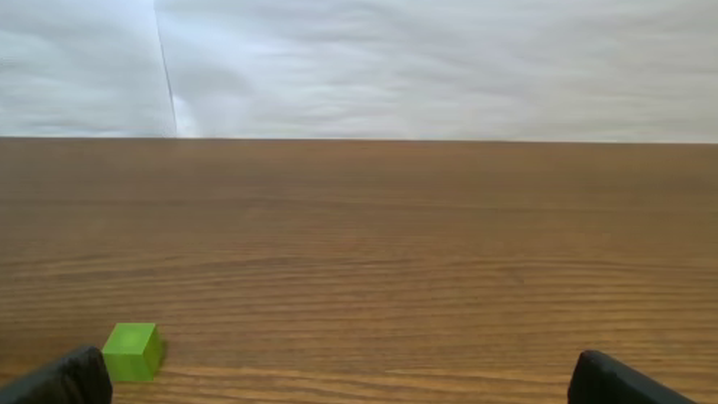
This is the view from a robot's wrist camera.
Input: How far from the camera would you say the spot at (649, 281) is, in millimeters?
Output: 393 mm
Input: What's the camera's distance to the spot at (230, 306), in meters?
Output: 0.354 m
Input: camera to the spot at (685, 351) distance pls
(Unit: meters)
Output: 0.328 m
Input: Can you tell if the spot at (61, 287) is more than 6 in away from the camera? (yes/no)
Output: yes
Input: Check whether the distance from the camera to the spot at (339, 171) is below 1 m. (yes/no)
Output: yes
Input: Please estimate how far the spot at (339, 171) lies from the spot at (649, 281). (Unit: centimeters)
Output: 32.3 cm
